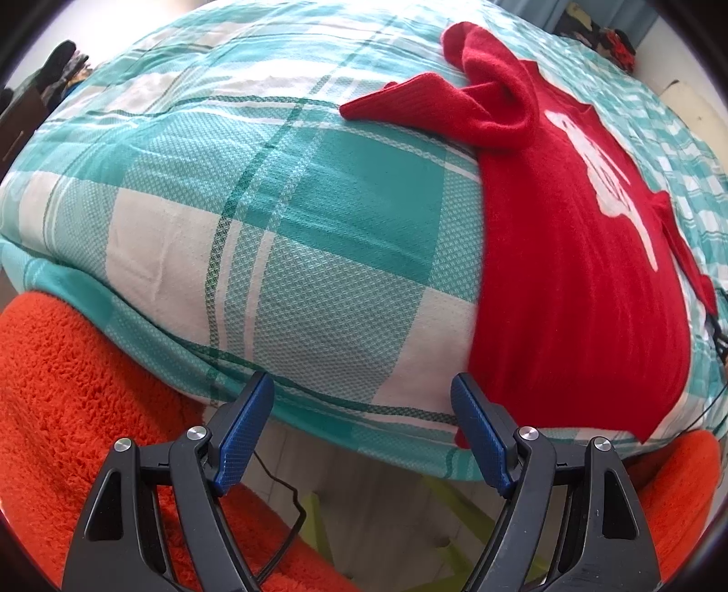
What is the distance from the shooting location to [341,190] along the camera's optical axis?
119 mm

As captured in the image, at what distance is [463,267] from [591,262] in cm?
9.5

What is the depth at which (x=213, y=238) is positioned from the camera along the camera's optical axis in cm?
10.8

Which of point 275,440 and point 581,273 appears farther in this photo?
point 275,440

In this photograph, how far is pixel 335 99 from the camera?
14.4 cm

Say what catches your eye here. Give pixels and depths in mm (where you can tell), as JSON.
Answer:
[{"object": "white printed motif", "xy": [609, 182]}, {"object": "teal-and-white checked bedcover", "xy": [272, 219], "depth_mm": 111}]

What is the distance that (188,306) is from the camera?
116 mm

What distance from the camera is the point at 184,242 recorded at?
0.107m

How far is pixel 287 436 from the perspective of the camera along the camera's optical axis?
532 mm

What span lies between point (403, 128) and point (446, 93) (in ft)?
0.112

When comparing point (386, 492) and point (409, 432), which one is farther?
point (386, 492)

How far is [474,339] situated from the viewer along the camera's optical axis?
0.119 metres

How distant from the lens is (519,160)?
143mm

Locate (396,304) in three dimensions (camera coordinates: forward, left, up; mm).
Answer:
(117, -15, -1)

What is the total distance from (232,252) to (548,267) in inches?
6.01

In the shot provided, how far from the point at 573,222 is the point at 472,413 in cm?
13.5

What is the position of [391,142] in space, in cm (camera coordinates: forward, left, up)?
(13.1, -1.6, 8.4)
